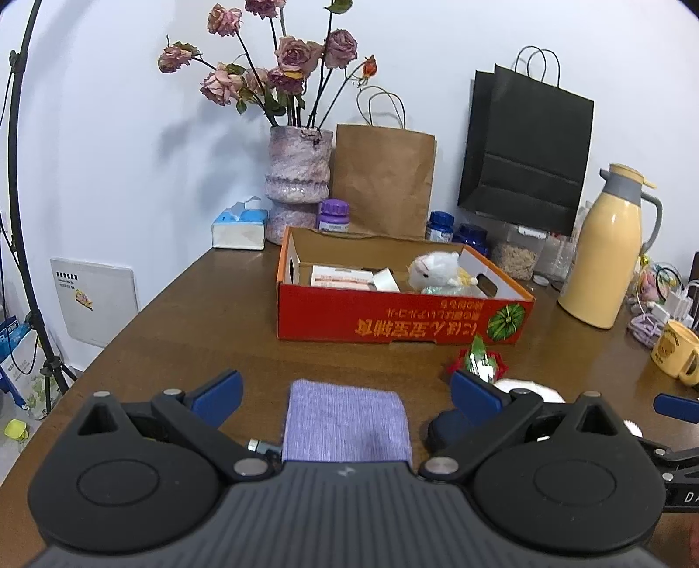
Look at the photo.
Which is nearer to us in this shot, the red cardboard box at pixel column 402, row 321 or the purple cloth at pixel column 345, row 419?
purple cloth
Depth estimate for the spot at pixel column 116, row 74, please. [cm]
56.2
Depth of the flower vase at pixel column 297, row 188 from the viewer (cm)?
58.6
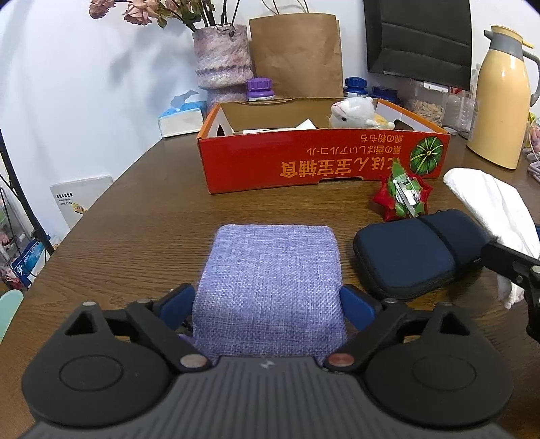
Which is nearer to us in this shot, the plush toy at pixel column 353, row 113 or the red-green star ornament at pixel column 403, row 199?
red-green star ornament
Depth estimate for the navy pouch at pixel column 405, row 257, please. [cm]
16.0
Depth of the vase at pixel column 223, row 57 from the viewer (cm)?
44.3
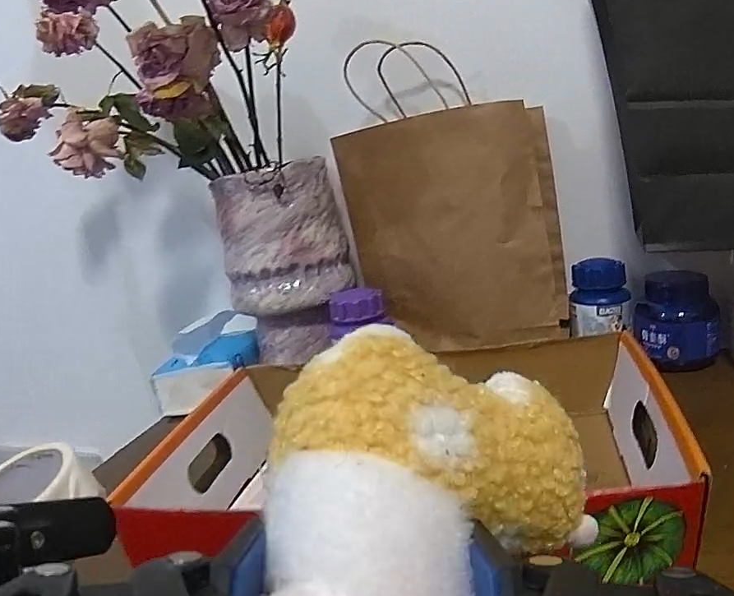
Which is nearer to us in this shot, the spot at pixel column 574, row 44 or the spot at pixel column 353, row 498?
spot at pixel column 353, row 498
Depth estimate for the plush toy at pixel column 405, row 493, please. [cm]
12.1
Depth of the spot at pixel column 52, row 103 from the viewer (cm)?
61.3
